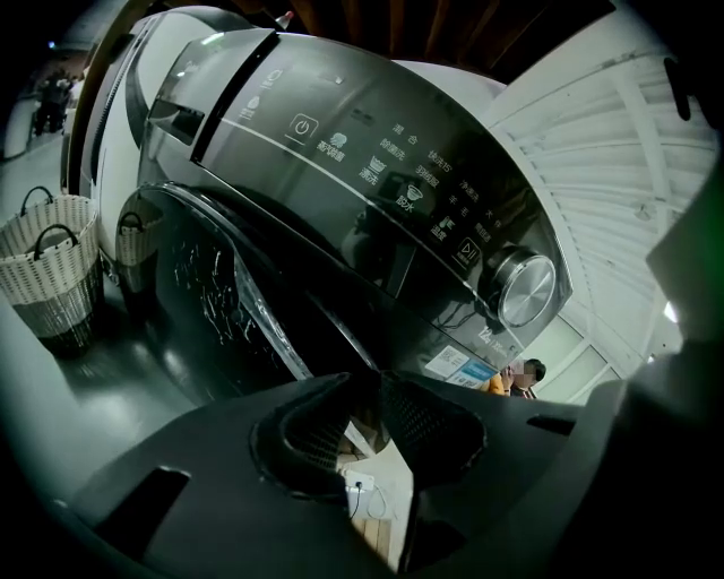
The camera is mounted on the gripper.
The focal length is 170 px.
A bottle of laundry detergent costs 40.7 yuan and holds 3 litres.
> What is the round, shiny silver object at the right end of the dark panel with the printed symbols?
It is a control knob on the washing machine.
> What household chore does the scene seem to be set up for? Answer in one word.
Laundry
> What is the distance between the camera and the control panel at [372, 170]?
8.9 centimetres.
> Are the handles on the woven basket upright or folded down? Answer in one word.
Upright
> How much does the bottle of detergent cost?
40.7 yuan
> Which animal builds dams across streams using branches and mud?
The beaver
